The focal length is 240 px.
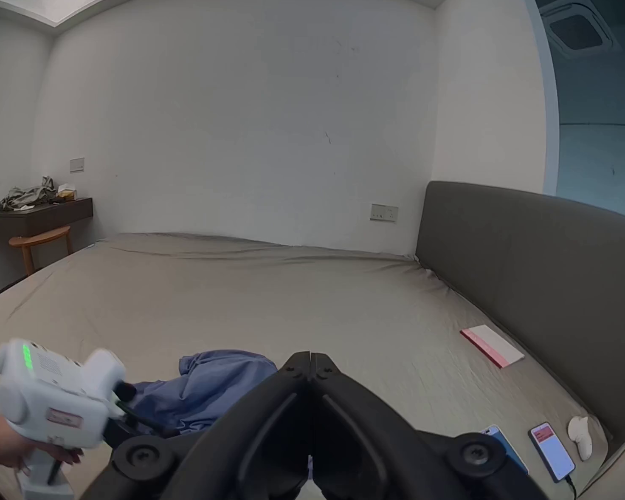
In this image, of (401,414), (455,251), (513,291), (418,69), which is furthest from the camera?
(418,69)

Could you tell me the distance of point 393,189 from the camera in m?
1.392

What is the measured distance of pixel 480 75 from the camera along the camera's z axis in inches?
32.22

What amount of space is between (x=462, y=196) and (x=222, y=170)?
4.223ft

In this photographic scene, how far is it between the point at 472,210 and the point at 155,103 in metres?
1.855

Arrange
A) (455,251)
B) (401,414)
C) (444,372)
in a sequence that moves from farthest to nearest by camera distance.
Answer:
(455,251), (444,372), (401,414)

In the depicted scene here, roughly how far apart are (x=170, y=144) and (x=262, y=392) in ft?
5.132

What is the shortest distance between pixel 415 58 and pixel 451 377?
5.618ft

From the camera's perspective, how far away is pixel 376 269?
1.191 meters

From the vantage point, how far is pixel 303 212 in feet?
4.567

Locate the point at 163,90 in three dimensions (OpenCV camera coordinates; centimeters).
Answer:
(-91.2, -99.2, 109.2)

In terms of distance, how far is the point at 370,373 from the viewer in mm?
502

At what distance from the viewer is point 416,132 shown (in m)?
1.296

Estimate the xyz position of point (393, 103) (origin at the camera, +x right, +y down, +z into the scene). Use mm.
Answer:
(489, -879, 1238)

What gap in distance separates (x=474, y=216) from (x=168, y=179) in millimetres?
1659

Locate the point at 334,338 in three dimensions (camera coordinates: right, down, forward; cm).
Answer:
(6.0, 24.0, 62.8)

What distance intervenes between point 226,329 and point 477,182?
3.974 feet

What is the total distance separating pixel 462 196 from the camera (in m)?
1.022

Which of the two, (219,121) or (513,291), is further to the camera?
(219,121)

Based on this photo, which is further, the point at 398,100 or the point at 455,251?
the point at 398,100

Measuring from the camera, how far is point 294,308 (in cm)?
76.1

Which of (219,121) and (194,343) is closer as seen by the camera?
(194,343)

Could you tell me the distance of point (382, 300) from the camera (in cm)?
86.7
